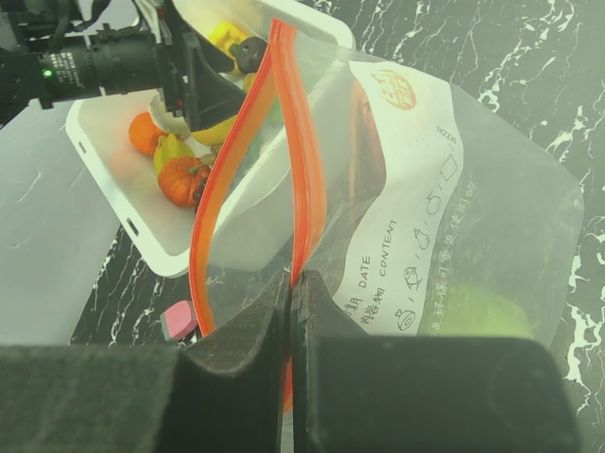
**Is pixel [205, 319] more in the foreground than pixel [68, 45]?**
Yes

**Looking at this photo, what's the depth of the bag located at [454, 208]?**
About 19.0 centimeters

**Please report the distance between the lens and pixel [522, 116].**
About 42.5 centimeters

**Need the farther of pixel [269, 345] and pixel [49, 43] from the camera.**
Pixel [49, 43]

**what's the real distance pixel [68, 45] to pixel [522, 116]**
About 45.0 centimeters

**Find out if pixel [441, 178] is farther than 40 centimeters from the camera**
No

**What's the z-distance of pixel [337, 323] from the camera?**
About 9.3 centimeters

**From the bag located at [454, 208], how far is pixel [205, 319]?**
About 13.1 centimeters

